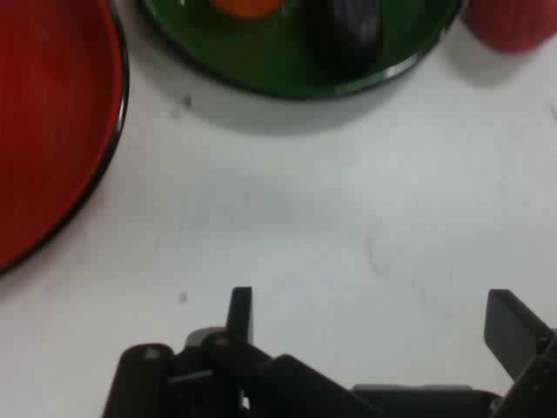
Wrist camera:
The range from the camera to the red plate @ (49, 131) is 31 centimeters.
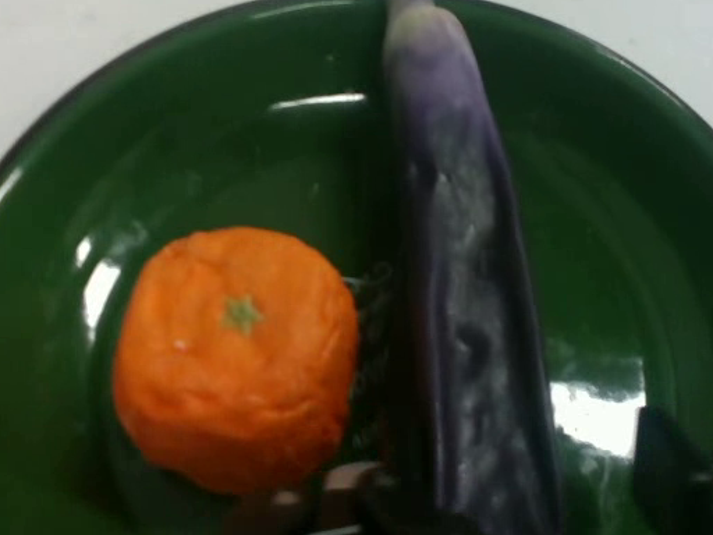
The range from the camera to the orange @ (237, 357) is 18 centimeters.
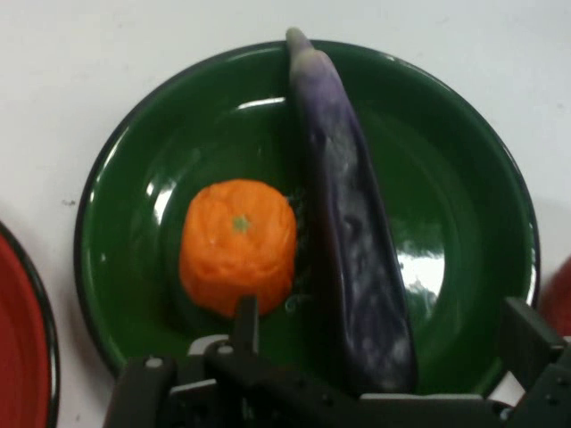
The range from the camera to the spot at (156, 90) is 29 centimeters.
